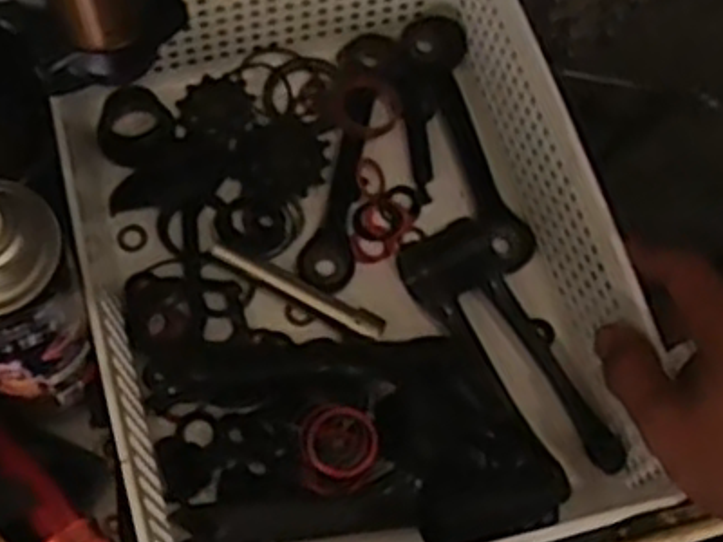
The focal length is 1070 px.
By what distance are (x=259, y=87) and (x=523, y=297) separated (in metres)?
0.19

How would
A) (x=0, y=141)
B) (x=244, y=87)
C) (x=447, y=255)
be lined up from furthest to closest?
(x=244, y=87)
(x=447, y=255)
(x=0, y=141)

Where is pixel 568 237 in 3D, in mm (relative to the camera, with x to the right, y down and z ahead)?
(106, -17, 559)

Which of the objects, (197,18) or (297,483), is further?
(197,18)

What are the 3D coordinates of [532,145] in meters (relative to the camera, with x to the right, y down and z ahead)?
(0.089, -0.066, 0.573)

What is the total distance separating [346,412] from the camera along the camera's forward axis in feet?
1.73

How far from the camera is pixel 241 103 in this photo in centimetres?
61.8

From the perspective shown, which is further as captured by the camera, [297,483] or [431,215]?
[431,215]

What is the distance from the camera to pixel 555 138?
548 millimetres

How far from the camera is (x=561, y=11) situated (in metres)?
0.68

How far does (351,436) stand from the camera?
53.6 centimetres

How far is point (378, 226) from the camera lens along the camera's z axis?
59.6cm

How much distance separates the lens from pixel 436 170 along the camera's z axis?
0.61 metres

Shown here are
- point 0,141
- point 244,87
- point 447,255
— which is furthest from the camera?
point 244,87

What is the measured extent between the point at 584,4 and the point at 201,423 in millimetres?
358

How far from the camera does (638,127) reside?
0.66 m

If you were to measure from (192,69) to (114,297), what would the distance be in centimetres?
14.7

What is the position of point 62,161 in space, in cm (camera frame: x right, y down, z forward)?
(-14.5, -5.3, 50.9)

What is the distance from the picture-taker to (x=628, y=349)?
48.3 centimetres

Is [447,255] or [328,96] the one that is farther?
[328,96]

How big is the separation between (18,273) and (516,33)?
0.29 metres

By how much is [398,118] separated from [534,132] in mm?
88

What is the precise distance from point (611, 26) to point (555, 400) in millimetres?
261
